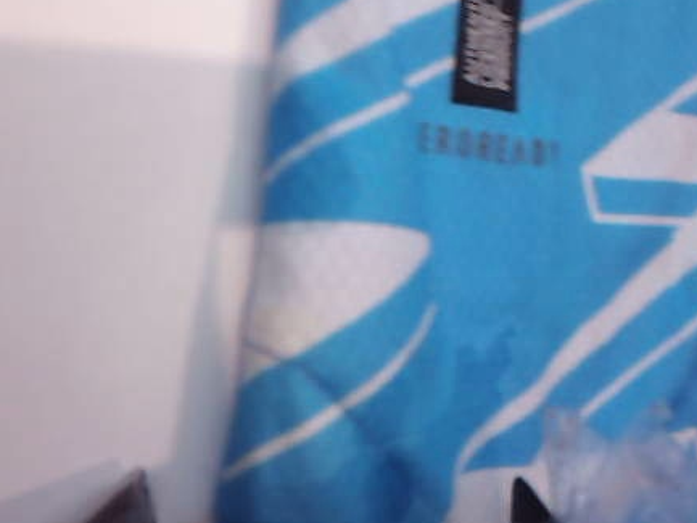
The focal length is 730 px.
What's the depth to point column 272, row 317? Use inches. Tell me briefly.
Around 4.1 in.
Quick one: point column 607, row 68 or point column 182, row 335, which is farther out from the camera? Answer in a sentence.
Point column 607, row 68 is further.
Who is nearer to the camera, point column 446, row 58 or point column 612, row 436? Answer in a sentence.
Point column 446, row 58 is closest.
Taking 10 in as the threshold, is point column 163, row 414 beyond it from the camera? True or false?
False
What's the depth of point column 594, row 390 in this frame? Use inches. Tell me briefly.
5.8 in, roughly.
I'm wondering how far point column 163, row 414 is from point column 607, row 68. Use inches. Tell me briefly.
4.3 in
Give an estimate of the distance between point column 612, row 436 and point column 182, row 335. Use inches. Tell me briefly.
Around 3.5 in.
